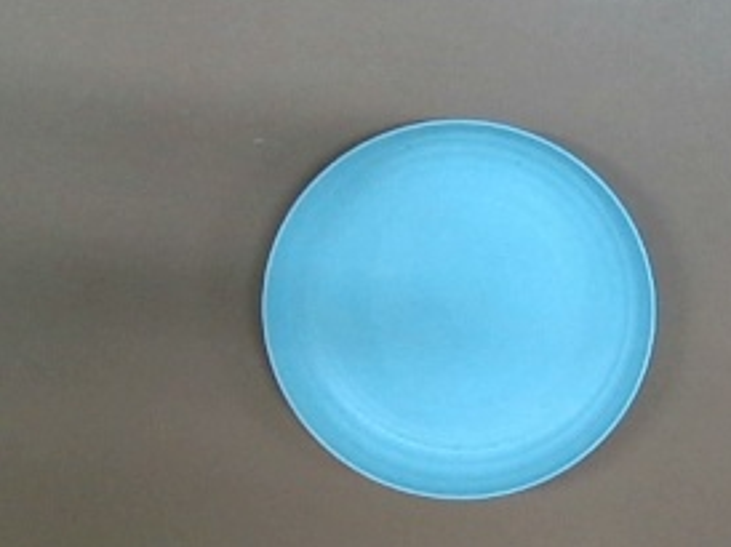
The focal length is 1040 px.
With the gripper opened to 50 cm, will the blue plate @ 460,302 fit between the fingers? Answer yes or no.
yes
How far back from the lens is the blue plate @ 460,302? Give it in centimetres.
54.2 cm
